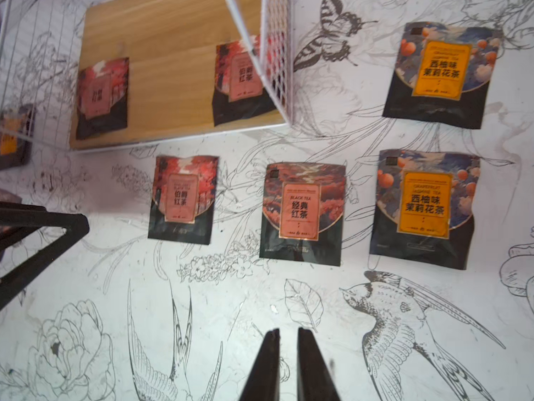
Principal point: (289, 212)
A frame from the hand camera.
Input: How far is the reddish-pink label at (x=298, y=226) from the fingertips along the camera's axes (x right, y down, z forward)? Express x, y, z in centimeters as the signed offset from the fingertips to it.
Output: 1.1, -3.5, 13.3
